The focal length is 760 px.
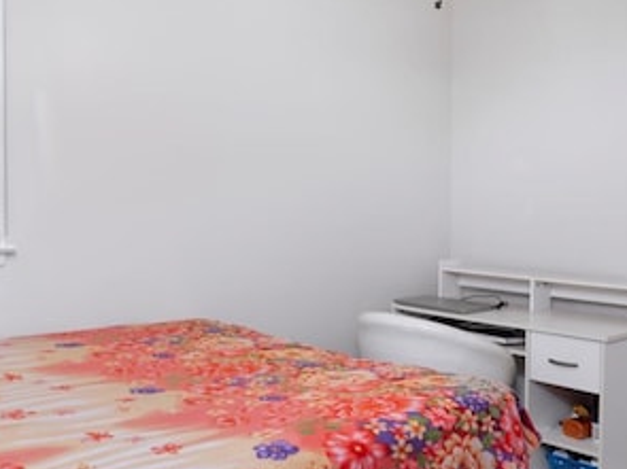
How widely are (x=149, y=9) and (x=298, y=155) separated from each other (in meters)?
0.95

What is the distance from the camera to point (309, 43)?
11.9 ft

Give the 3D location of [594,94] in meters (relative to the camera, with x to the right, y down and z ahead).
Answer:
(1.32, -0.66, 3.62)

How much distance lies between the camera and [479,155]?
4.14 meters

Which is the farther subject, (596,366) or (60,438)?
(596,366)

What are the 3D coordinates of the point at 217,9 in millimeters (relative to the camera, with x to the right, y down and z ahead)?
(-416, -978, 3310)

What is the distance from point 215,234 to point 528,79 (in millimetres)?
1807

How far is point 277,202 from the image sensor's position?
139 inches

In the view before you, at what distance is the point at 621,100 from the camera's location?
351 cm

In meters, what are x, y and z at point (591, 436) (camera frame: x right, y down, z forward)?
(1.17, 0.85, 3.20)

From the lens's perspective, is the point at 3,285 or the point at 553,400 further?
the point at 553,400

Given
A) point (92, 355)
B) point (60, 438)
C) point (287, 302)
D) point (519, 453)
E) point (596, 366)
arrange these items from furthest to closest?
point (287, 302)
point (596, 366)
point (92, 355)
point (519, 453)
point (60, 438)

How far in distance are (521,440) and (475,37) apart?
105 inches

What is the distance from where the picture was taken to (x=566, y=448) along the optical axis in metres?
3.16

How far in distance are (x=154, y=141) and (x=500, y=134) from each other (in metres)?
1.88

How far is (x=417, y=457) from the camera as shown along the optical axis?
174 centimetres

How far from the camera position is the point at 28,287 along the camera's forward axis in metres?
2.82

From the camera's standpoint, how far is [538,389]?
3340mm

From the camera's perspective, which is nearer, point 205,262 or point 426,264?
point 205,262

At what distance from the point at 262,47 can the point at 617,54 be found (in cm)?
163

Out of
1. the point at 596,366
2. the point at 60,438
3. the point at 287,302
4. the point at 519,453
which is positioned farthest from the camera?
the point at 287,302

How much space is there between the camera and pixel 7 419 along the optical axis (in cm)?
173

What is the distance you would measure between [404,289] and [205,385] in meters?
2.12
